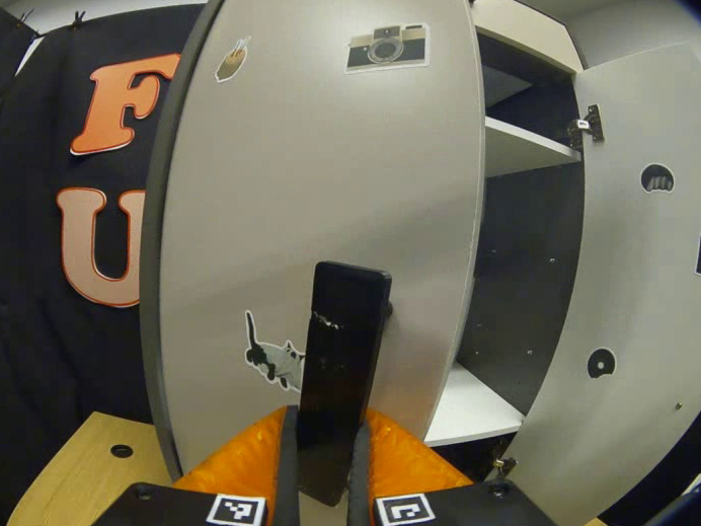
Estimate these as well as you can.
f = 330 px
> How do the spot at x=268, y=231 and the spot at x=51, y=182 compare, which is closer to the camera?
spot at x=268, y=231
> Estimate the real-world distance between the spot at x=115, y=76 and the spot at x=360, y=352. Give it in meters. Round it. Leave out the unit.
0.71
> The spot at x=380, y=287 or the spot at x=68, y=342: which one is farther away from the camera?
spot at x=68, y=342
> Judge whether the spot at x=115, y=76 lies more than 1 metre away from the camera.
nope
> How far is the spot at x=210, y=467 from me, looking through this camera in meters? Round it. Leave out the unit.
0.08
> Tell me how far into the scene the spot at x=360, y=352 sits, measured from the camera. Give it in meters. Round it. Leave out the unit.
0.11
